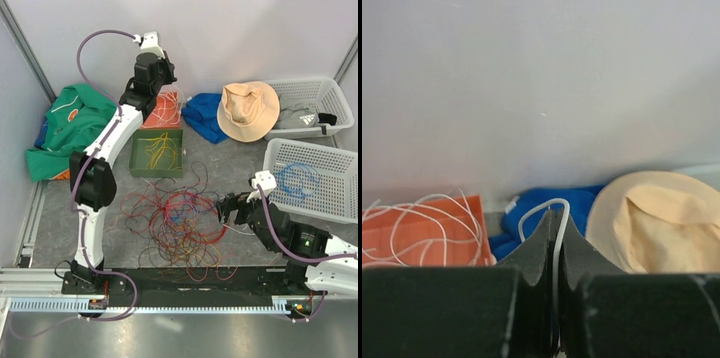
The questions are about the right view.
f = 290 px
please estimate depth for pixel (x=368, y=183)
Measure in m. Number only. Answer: 0.38
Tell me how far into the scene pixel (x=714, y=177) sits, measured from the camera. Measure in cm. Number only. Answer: 56
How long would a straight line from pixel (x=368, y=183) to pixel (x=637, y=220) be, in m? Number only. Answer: 0.36
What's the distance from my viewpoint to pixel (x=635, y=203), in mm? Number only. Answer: 404
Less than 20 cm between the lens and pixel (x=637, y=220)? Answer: no
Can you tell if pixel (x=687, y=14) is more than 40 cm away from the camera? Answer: no
